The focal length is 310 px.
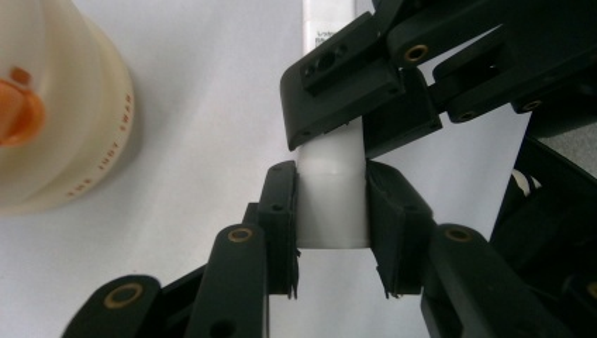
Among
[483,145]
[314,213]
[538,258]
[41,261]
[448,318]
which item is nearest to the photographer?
[448,318]

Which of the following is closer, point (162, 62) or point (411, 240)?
point (411, 240)

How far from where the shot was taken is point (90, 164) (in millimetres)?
133

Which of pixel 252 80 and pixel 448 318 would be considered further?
pixel 252 80

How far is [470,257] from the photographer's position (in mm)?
60

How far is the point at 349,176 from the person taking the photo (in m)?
0.09

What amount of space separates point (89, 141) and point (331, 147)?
0.10m

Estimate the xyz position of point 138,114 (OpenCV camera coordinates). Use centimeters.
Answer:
(-8.6, -2.9, 16.3)

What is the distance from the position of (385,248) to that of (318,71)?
0.155 ft

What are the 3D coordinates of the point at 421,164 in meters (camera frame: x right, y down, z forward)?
(0.073, -0.003, 0.182)

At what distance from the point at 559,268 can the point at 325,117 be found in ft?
1.00

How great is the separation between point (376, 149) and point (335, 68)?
3.9 cm

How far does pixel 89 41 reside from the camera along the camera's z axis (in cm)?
11.7

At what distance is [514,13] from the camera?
0.06 m

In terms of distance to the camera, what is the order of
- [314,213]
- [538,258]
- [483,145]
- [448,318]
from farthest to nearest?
1. [538,258]
2. [483,145]
3. [314,213]
4. [448,318]

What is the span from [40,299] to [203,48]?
0.501ft

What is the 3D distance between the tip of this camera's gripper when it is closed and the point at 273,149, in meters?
0.07

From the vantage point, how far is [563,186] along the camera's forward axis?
312 mm

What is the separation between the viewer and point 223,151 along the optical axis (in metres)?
0.17

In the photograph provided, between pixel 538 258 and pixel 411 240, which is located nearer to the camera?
pixel 411 240

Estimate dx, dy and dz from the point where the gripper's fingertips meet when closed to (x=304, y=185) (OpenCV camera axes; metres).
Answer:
(-0.008, -0.003, -0.023)

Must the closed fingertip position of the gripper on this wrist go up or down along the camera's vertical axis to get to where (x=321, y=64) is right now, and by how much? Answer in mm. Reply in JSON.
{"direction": "up", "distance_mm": 33}

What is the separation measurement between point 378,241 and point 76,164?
12.4cm

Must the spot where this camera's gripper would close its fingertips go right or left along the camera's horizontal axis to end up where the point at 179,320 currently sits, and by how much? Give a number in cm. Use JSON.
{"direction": "left", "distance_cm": 3.3}

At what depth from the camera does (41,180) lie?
0.368ft

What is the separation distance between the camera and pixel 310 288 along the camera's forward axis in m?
0.17

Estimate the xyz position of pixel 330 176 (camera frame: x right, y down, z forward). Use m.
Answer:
(0.009, 0.002, 0.087)
